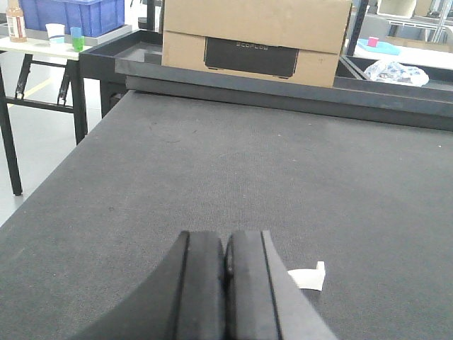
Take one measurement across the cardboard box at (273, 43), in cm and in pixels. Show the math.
True size ≈ 45.9 cm
Edges: (163, 43), (341, 43)
Apparent size = 341 - 163 = 178 px
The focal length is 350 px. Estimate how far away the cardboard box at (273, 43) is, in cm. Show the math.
Distance from the camera = focal length * true size / apparent size = 350 * 45.9 / 178 = 90.3 cm
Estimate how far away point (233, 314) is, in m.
0.07
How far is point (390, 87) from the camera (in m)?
1.17
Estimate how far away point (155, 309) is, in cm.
7.4
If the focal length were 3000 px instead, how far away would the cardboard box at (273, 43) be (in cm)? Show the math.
Distance from the camera = focal length * true size / apparent size = 3000 * 45.9 / 178 = 773.6 cm
